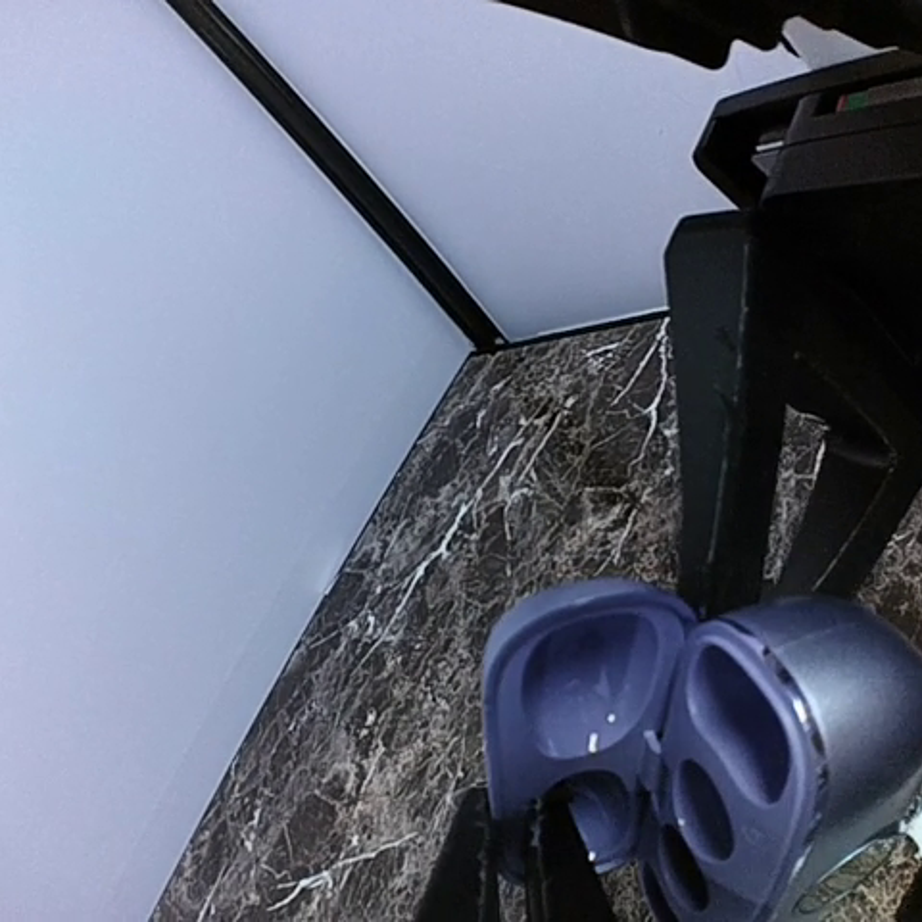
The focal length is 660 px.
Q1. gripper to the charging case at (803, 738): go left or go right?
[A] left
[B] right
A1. B

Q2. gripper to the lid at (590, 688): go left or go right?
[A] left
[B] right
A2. B

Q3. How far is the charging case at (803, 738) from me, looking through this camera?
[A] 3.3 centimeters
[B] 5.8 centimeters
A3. B

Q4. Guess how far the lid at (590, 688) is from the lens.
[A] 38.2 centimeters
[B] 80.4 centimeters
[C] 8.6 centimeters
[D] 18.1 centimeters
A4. C

